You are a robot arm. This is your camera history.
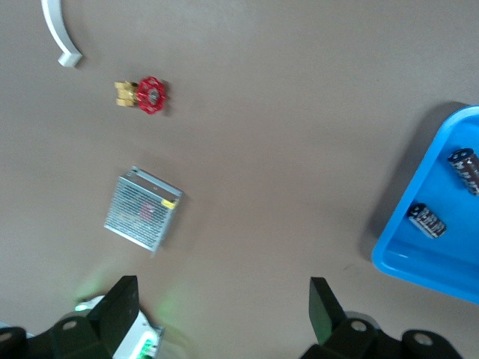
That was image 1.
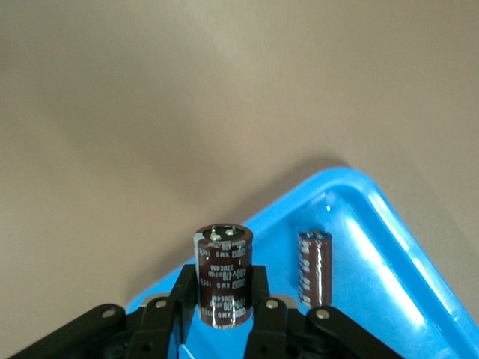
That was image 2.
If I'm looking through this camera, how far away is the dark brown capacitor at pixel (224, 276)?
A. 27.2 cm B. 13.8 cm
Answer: B
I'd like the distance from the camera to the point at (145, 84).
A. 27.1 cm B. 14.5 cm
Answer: A
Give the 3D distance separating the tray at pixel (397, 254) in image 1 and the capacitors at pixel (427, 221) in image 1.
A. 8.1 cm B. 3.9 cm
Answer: A
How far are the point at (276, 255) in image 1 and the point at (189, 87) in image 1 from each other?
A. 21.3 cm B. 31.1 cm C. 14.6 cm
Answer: B
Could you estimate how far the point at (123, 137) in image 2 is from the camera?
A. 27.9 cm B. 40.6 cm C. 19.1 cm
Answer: A
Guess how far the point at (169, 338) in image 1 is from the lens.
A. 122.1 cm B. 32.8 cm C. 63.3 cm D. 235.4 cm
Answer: C
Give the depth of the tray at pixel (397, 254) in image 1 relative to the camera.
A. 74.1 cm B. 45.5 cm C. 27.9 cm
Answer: B
